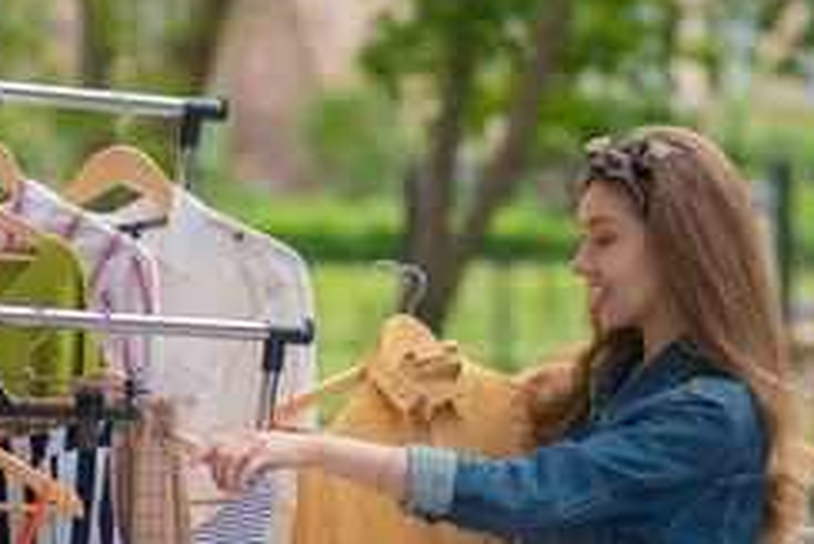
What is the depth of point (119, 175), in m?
4.422
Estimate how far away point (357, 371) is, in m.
4.160
